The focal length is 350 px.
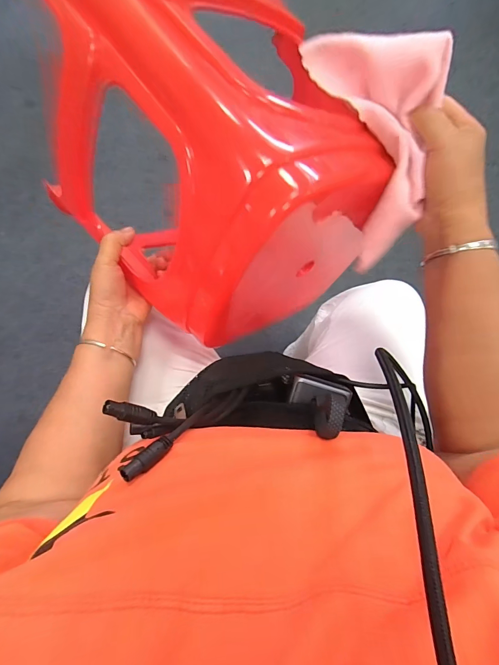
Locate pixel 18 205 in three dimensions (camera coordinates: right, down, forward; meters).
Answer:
(-0.677, -0.372, 1.019)

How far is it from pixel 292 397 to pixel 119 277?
0.226m

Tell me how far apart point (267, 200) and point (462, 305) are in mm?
189

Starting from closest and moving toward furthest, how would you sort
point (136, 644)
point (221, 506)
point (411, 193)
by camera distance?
point (136, 644), point (221, 506), point (411, 193)

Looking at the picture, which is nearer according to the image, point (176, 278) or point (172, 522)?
point (172, 522)

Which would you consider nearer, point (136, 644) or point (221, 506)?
point (136, 644)

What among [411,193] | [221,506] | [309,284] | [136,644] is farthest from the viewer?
[309,284]

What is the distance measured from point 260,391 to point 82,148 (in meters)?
0.289

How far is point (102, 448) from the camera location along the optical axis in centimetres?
31.8

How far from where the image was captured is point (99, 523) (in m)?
0.161

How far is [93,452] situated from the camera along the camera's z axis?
313mm

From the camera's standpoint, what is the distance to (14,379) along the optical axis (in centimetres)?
96.0

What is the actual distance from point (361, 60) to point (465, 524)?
13.43 inches

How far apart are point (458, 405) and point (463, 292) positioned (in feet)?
0.317

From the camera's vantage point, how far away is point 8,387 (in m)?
0.949

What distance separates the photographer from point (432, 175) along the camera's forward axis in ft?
0.968

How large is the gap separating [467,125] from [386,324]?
0.776ft

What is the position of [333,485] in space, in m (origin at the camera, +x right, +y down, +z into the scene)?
(0.047, 0.084, 0.192)

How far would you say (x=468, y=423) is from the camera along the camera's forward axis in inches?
11.45

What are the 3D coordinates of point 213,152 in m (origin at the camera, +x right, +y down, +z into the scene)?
(-0.027, -0.131, 0.254)

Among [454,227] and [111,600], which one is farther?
[454,227]

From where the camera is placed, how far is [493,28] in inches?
35.94

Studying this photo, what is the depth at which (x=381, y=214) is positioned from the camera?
0.314m
